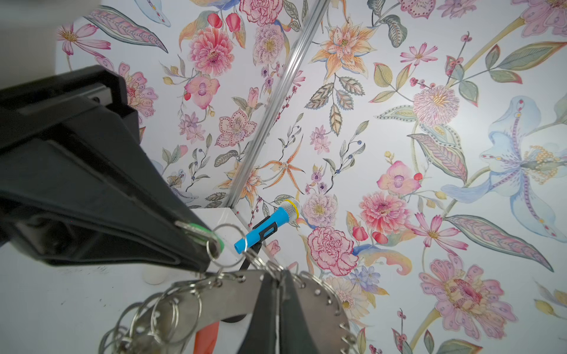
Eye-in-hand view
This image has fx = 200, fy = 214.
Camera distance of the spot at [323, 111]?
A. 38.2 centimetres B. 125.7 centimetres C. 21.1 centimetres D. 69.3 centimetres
D
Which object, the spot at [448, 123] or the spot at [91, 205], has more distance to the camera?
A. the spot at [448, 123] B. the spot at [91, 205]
A
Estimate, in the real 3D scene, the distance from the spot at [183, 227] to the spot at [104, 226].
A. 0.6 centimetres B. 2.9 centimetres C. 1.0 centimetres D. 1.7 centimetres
B
